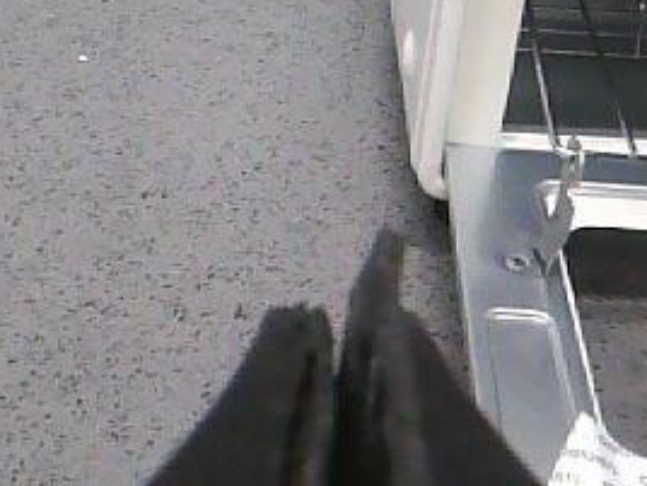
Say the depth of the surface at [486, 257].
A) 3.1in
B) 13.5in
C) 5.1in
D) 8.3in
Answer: B) 13.5in
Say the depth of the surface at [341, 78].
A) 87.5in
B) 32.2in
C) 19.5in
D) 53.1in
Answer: C) 19.5in
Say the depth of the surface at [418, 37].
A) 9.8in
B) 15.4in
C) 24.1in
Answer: B) 15.4in
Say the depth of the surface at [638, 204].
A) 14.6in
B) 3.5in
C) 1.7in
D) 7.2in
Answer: A) 14.6in
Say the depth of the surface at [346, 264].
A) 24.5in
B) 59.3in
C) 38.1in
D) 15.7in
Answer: D) 15.7in
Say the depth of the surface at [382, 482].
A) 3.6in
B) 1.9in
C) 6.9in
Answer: A) 3.6in
